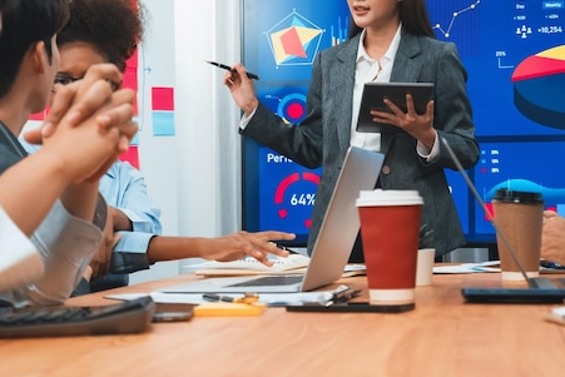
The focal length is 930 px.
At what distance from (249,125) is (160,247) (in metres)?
1.05

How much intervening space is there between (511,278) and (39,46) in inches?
35.9

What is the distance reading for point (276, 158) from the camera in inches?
149

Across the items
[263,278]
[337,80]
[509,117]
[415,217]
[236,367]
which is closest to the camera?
[236,367]

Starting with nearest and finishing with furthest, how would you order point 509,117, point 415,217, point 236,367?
point 236,367 < point 415,217 < point 509,117

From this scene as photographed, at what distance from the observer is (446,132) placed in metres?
2.81

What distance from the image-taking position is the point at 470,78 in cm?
362

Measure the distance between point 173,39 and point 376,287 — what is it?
283 cm

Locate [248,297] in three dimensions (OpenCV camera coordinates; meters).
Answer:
(-0.04, 0.13, 1.12)

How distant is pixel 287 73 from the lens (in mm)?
3786

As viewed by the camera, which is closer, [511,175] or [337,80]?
[337,80]

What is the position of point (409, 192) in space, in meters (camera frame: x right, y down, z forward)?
(0.15, 0.00, 1.11)

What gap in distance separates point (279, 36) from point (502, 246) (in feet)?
8.05

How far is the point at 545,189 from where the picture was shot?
141 inches

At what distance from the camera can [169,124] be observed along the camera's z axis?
12.5 feet

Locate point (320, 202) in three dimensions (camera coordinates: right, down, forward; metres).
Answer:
(0.12, 0.04, 2.98)

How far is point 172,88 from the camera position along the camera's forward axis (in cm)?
381

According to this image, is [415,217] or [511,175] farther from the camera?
[511,175]

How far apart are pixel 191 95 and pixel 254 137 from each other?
121cm

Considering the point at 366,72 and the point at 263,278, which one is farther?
the point at 366,72

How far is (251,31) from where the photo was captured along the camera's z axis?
380cm

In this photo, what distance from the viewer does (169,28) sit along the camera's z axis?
379cm

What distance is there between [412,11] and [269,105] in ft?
3.05
